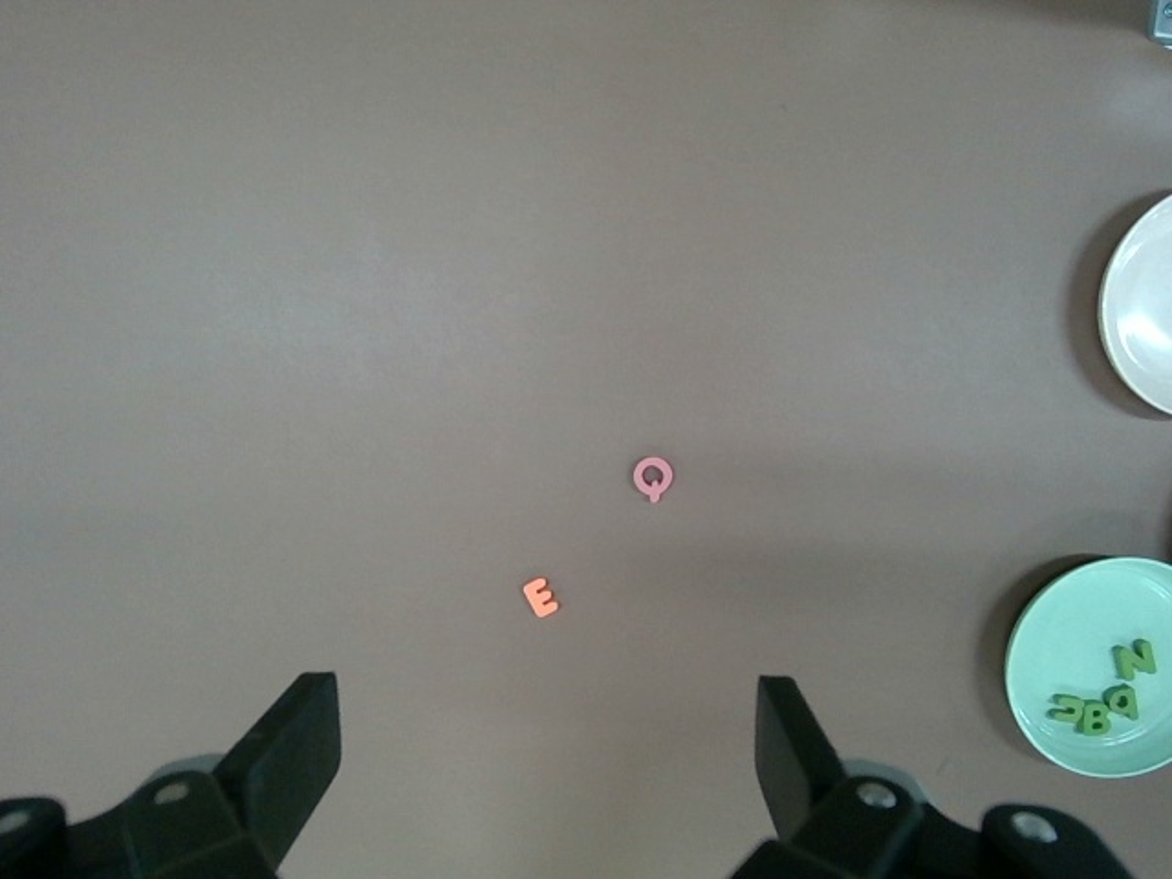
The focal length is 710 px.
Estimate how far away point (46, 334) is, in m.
0.597
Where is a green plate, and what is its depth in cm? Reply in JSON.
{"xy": [1112, 603], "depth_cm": 63.2}
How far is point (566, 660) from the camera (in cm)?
63.2
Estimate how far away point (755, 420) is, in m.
0.615
